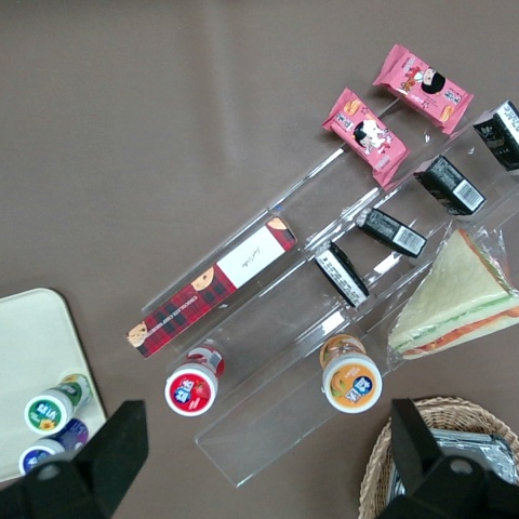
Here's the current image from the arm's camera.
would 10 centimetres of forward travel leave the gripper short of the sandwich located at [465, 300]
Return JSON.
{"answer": true}
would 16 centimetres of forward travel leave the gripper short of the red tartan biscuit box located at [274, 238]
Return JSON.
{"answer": true}
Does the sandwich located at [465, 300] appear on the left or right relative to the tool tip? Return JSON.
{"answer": "right"}
